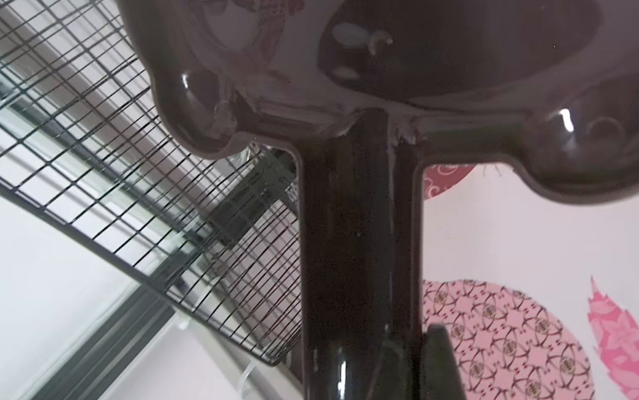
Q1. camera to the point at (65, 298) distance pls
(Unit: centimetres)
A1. about 42.1 cm

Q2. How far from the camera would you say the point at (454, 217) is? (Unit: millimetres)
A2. about 365 mm

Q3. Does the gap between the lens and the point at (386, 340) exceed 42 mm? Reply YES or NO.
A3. YES

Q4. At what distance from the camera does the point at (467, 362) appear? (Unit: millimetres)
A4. about 307 mm

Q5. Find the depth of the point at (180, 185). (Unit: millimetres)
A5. about 415 mm

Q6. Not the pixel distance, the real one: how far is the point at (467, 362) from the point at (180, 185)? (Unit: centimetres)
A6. about 28.5 cm

